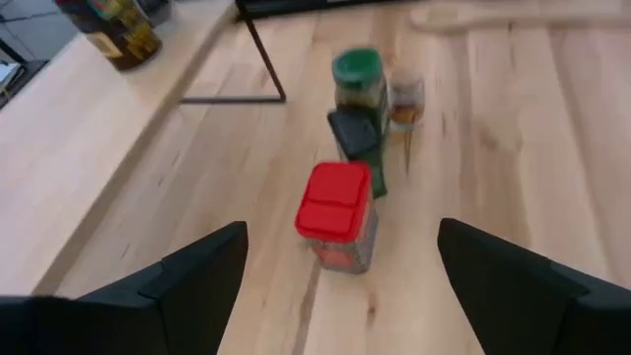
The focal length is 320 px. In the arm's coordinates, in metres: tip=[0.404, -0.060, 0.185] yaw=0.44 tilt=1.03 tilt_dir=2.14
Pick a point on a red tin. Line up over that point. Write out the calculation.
Red tin: at (334, 212)
Spot straight below the gripper: (381, 346)
Error right in the picture ≈ -0.019 m
Error up in the picture ≈ 0.073 m
Picture right, in the arm's axes = (cos(yaw), sin(yaw)) = (cos(0.44), sin(0.44)) = (0.905, 0.426)
Picture up, in the arm's axes = (-sin(yaw), cos(yaw)) = (-0.426, 0.905)
Move = error right * picture right + error up * picture up = -0.019 * (0.905, 0.426) + 0.073 * (-0.426, 0.905) = (-0.048, 0.058) m
New position = tip + move = (0.404, -0.060) + (-0.048, 0.058) = (0.356, -0.002) m
Length of the move = sqrt((-0.048)^2 + 0.058^2) = 0.075 m
Lined up before the move (within 0.02 m)? 0.075 >= 0.02, so no
